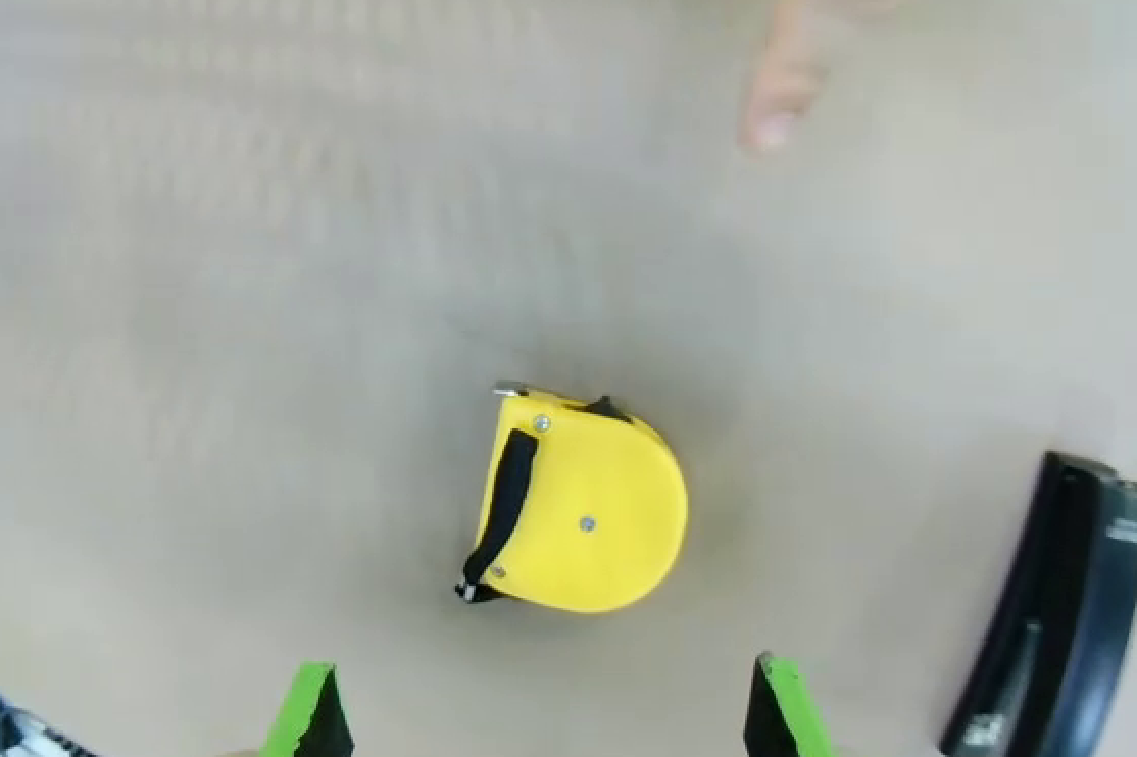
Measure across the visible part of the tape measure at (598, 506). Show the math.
Real size ≈ 5.6 cm
Edges: (484, 491), (687, 518)
Size in pixels = √((687 - 484)² + (518 - 491)²) = 205 px
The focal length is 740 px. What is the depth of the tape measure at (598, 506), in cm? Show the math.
Distance from the camera = focal length × real size / size in pixels = 740 × 5.6 / 205 = 20.2 cm
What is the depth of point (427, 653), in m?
0.239
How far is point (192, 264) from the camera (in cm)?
21.6
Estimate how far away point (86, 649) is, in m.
0.254
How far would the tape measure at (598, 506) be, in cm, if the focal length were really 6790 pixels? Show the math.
Distance from the camera = focal length × real size / size in pixels = 6790 × 5.6 / 205 = 185.5 cm
